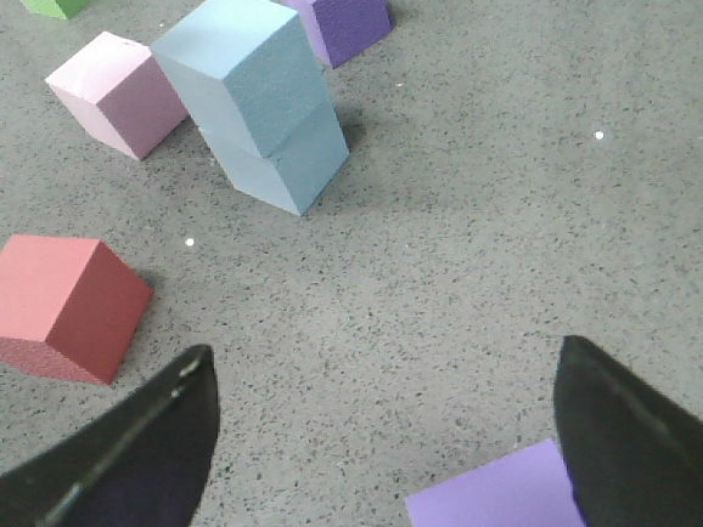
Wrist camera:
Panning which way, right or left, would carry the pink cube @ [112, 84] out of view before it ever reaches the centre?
right

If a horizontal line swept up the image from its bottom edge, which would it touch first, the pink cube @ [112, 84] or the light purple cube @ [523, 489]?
the light purple cube

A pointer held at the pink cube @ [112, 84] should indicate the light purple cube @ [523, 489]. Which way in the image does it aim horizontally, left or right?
right

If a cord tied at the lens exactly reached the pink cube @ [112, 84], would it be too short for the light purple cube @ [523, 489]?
no

